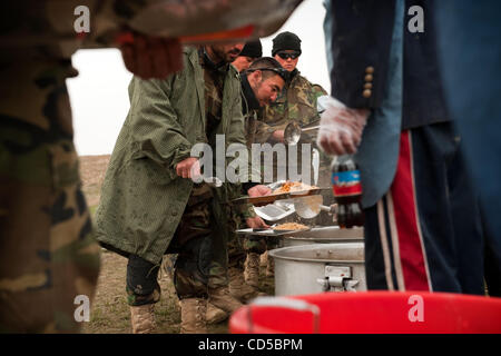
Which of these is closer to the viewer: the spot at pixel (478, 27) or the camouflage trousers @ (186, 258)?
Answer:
spot at pixel (478, 27)
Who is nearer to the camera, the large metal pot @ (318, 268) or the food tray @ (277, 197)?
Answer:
large metal pot
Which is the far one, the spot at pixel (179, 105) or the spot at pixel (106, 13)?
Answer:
spot at pixel (179, 105)
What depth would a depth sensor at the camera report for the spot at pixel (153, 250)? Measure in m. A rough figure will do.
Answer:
4.0
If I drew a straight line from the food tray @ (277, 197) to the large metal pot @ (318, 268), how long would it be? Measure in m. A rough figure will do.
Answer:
0.9
